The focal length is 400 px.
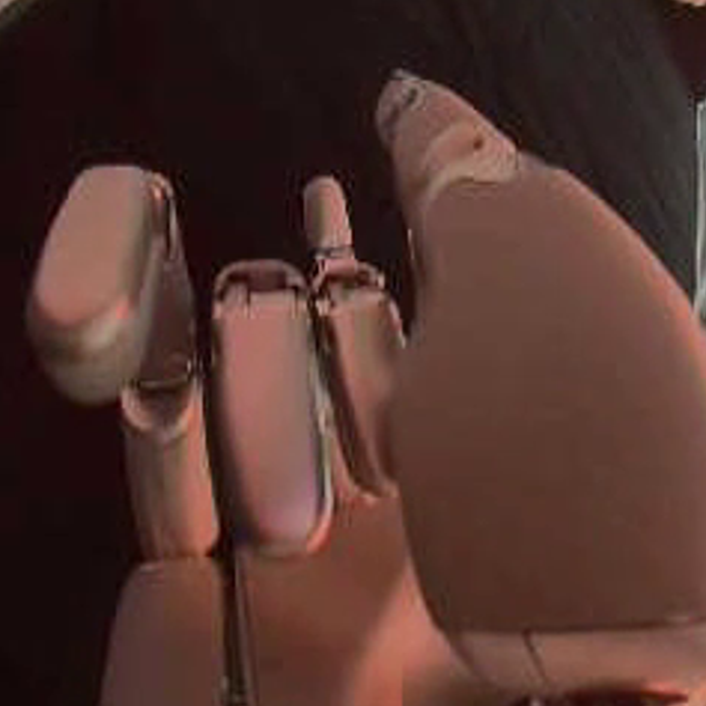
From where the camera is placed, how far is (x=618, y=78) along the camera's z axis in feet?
3.725

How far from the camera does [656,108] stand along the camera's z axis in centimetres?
128.8

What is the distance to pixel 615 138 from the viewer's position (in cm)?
107.4

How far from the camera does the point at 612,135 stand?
1.065 meters

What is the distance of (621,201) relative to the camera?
41.03 inches

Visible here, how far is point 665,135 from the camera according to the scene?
130.7 cm

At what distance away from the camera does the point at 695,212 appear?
1407 millimetres
